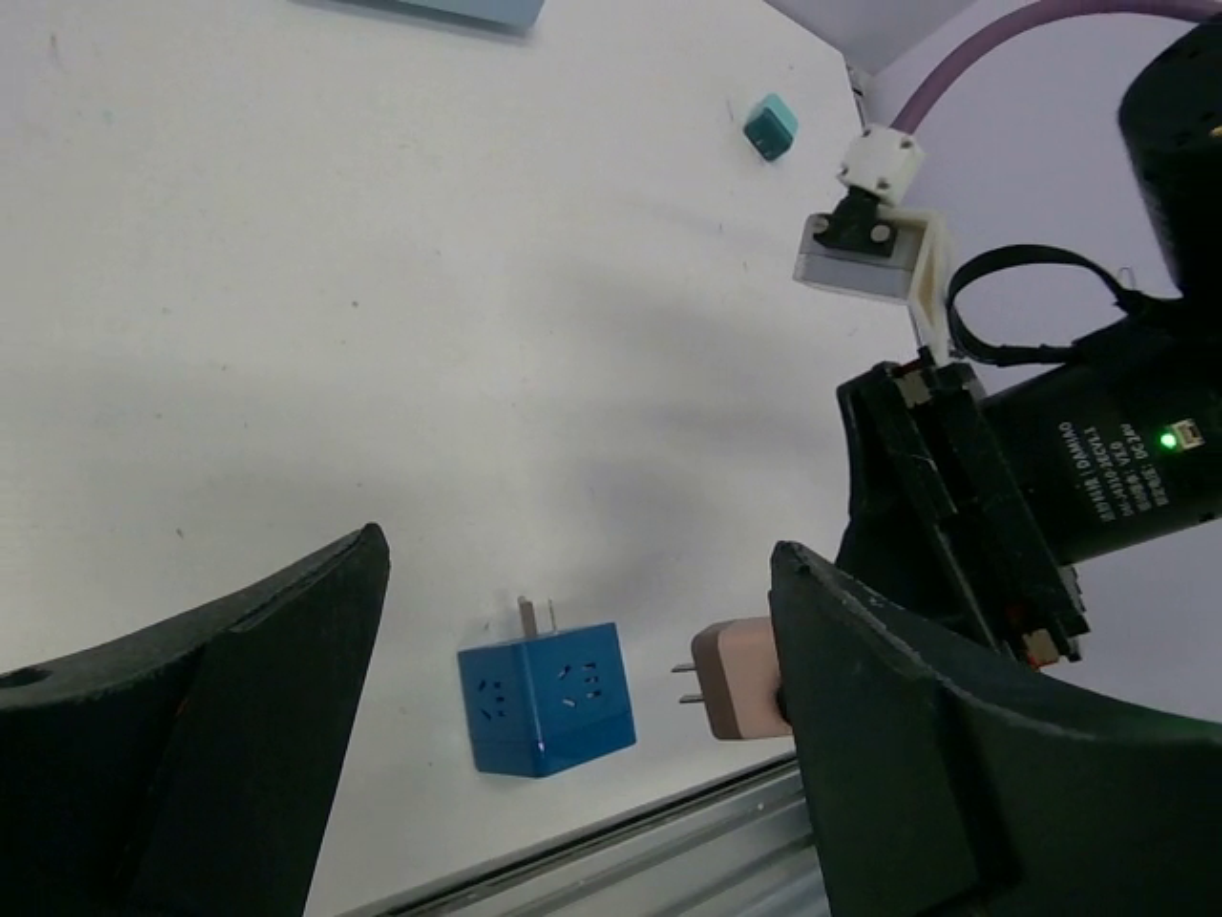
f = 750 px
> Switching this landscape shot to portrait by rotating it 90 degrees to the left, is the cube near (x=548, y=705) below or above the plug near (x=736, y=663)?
Below
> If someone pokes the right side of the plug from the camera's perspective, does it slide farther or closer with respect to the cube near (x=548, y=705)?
Closer
